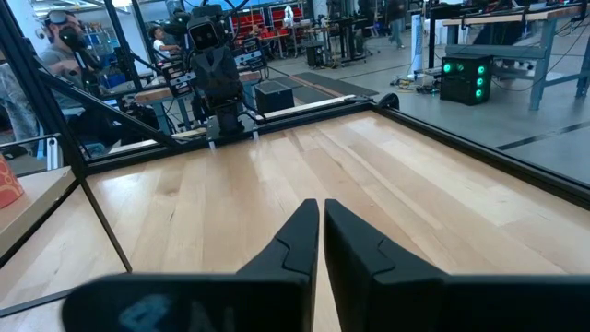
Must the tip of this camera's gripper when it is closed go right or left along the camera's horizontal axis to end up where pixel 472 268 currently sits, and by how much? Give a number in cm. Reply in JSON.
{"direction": "right", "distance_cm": 16.2}

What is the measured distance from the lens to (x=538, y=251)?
29.0cm

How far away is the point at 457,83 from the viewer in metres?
3.326

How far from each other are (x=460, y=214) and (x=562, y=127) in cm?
289.2

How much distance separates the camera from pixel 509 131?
2.496 m

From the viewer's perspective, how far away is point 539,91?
286.7 cm

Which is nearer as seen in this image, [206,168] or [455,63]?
[206,168]

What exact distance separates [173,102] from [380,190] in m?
1.975

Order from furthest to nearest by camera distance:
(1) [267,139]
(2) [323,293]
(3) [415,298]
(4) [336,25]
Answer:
(4) [336,25] > (1) [267,139] > (2) [323,293] > (3) [415,298]

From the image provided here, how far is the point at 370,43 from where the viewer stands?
5653 mm

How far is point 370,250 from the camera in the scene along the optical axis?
0.068 meters

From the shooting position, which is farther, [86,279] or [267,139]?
[267,139]

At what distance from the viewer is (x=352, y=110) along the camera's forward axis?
786 mm

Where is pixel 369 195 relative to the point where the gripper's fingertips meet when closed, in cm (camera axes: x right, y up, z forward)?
(9.8, -2.6, 31.9)

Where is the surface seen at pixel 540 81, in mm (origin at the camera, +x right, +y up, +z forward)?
(2391, 801, 2847)

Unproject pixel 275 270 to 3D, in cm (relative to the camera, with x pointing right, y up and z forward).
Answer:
(-0.4, -2.1, 5.8)

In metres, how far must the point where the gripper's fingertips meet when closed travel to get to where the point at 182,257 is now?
0.314

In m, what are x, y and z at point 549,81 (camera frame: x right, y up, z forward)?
(2.476, 0.800, 2.843)

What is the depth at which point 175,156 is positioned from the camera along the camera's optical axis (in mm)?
709

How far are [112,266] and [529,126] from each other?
3.130 meters

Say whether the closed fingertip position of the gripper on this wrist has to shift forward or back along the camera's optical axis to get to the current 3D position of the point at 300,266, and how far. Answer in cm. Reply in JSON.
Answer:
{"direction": "back", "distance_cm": 4.9}

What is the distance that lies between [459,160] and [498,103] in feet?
10.940

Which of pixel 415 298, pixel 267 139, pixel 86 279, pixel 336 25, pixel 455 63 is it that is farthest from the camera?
pixel 336 25

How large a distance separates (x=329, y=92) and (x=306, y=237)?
4.305m

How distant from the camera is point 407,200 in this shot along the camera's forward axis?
0.400 m

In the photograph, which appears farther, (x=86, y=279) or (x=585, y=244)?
(x=86, y=279)

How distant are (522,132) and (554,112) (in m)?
0.637
